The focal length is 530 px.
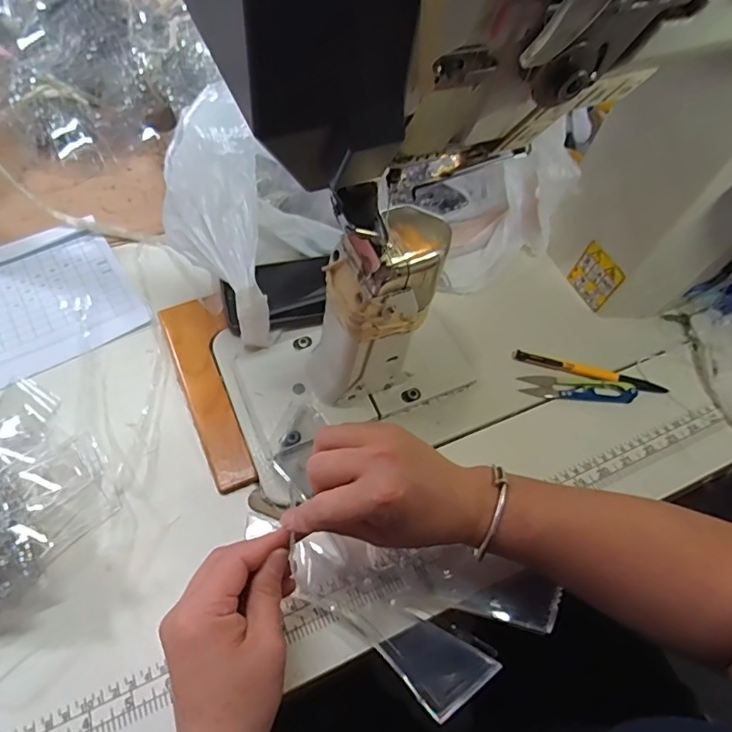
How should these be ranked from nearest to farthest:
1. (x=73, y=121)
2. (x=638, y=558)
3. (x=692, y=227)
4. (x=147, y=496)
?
1. (x=638, y=558)
2. (x=147, y=496)
3. (x=692, y=227)
4. (x=73, y=121)

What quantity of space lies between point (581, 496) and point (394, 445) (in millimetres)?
126

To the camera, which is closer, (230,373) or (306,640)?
(306,640)

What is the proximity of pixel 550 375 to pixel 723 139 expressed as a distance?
225 mm

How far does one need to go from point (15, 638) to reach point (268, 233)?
1.245 feet

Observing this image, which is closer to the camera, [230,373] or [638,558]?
[638,558]

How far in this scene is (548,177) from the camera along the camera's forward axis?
469 millimetres

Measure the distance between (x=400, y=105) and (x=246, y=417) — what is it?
314 millimetres

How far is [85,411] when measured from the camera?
17.90 inches

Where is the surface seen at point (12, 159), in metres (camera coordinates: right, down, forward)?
(-0.483, -0.282, 0.689)

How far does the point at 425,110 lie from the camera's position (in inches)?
8.59

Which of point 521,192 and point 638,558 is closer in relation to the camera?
point 638,558

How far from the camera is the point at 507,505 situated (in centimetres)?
33.8

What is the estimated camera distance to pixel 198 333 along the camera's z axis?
48.5 cm

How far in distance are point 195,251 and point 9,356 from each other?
227mm

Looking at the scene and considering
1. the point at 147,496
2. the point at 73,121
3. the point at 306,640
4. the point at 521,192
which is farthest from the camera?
the point at 73,121

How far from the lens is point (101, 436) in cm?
44.2

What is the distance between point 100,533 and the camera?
15.53 inches

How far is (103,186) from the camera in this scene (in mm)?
669

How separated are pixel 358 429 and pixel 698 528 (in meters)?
0.218

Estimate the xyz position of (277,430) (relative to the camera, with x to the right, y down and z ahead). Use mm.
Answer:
(-74, 53, 439)

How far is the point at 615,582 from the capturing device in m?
0.332

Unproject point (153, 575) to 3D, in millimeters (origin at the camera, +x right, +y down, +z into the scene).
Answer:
(-154, 151, 380)
